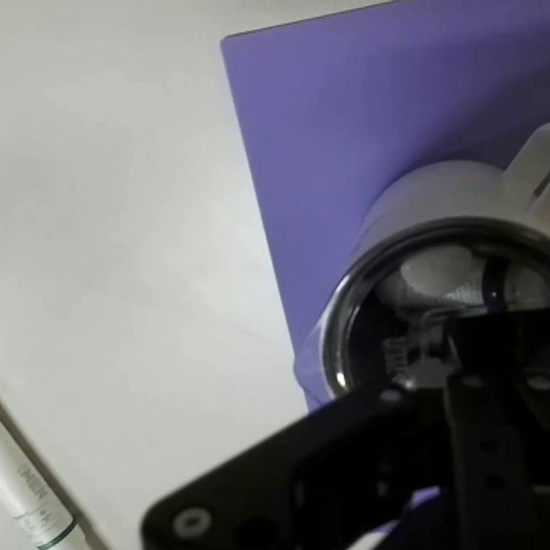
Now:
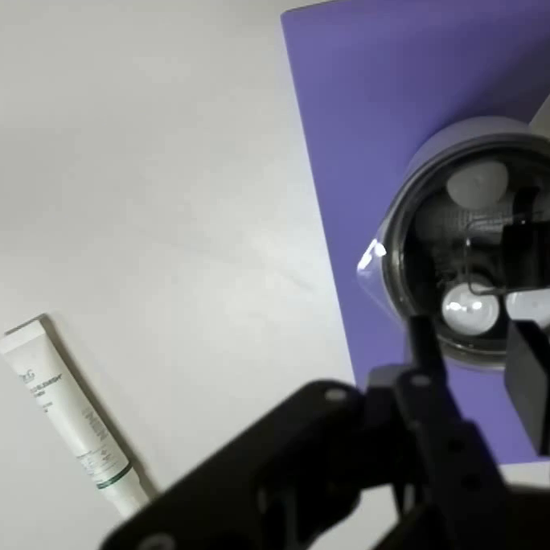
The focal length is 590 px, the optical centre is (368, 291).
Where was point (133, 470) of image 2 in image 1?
[78, 528]
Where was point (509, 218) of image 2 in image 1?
[475, 303]
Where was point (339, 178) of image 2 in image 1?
[292, 223]
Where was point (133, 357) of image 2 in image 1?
[73, 410]
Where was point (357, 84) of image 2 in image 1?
[310, 121]
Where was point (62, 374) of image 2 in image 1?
out of view
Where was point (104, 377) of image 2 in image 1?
[41, 431]
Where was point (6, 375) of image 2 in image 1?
out of view
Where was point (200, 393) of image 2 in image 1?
[148, 448]
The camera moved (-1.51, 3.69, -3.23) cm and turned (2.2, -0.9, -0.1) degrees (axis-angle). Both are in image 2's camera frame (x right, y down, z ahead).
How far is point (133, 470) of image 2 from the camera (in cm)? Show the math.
In image 1: (78, 528)
Lens distortion: small
Without the rotation = (78, 528) rotated by (-2.2, 0.9, 0.1) degrees = (84, 552)
Shift in y = 552 - 470 = 82 px
Pixels from centre = 552 - 291 = 261 px
Depth = (focal length * move down - pixels from centre * move ahead) / shift = (590 * 3.69 - 261 * (-3.23)) / 82 = (2177.1 - (-843.03)) / 82 = 3020.13 / 82 = 36.8 cm
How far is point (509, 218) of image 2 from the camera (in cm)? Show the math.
In image 1: (475, 303)
Lens distortion: small
Without the rotation = (475, 303) rotated by (-2.2, 0.9, 0.1) degrees = (485, 326)
Shift in y = 326 - 218 = 108 px
Pixels from centre = 326 - 291 = 35 px
Depth = (focal length * move down - pixels from centre * move ahead) / shift = (590 * 3.69 - 35 * (-3.23)) / 108 = (2177.1 - (-113.05)) / 108 = 2290.15 / 108 = 21.2 cm
